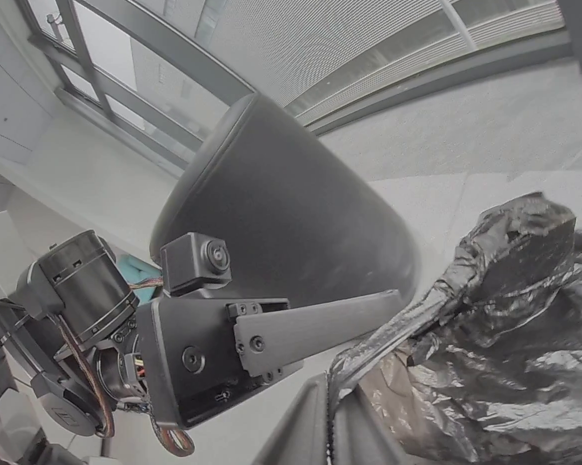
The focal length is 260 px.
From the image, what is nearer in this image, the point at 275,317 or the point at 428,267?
the point at 275,317

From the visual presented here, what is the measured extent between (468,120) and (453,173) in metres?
0.174

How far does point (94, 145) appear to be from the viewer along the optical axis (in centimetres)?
304.2

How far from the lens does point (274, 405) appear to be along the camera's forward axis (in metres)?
0.622

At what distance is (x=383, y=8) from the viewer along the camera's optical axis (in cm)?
58.1

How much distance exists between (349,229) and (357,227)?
0.015 m

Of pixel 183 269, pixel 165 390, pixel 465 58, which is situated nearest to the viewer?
pixel 165 390

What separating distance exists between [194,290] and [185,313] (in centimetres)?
4.6

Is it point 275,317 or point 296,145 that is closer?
point 275,317

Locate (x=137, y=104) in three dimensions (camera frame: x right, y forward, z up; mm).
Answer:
(-1455, 2128, 1180)

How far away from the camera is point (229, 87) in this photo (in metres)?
1.231

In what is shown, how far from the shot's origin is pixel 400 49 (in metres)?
0.684

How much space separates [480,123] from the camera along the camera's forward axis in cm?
49.5

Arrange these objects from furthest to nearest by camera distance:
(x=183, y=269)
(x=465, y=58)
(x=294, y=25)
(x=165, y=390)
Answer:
(x=294, y=25) → (x=465, y=58) → (x=183, y=269) → (x=165, y=390)

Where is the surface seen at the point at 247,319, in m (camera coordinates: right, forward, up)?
(-0.019, 0.109, -0.037)

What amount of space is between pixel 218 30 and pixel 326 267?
1207 mm

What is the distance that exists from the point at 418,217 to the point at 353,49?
0.667 meters

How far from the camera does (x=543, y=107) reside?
0.356m

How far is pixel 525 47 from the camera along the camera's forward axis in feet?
1.293

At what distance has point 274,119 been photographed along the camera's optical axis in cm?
30.2

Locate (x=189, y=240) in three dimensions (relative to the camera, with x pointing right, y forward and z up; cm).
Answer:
(-5.5, 13.8, -0.4)

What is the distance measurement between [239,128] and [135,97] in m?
2.510

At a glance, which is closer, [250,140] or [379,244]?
[250,140]
